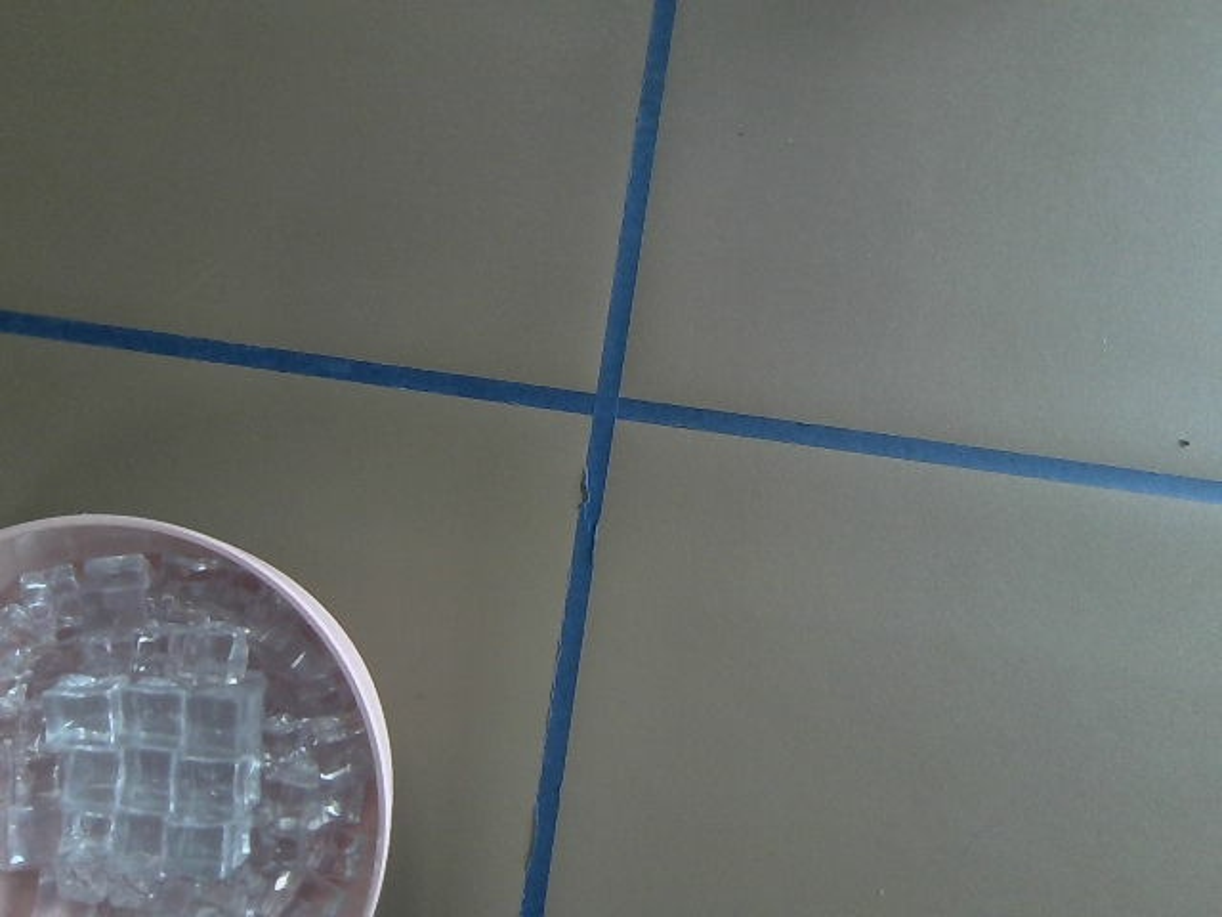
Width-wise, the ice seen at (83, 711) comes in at 27 millimetres.
